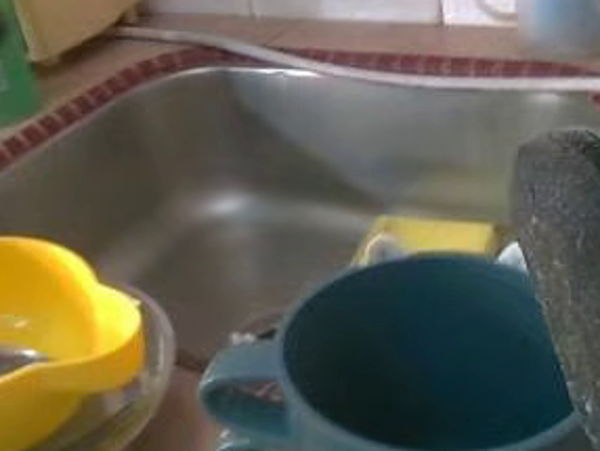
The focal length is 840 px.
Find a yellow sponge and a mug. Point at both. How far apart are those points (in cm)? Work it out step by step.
Yellow sponge: pixel (395, 233), depth ≈ 65.2 cm
Mug: pixel (395, 355), depth ≈ 26.0 cm
Offset in the image plane ≈ 10.2 cm
Depth offset = 65.2 - 26.0 = 39.2 cm
Distance = √(offset in the image plane² + depth offset²) = √(10.2² + 39.2²) = 40.5 cm
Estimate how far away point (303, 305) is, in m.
0.246
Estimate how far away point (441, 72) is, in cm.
60.9
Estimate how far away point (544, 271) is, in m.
0.093
